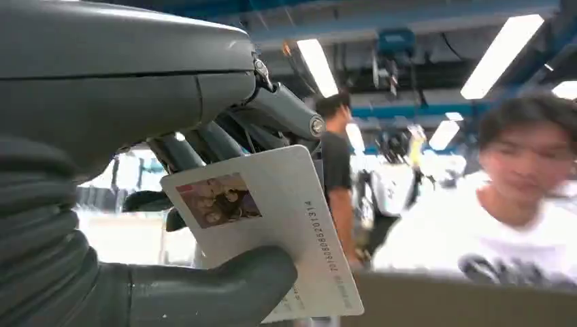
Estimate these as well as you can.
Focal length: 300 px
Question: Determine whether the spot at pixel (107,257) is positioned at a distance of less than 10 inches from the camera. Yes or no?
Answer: no

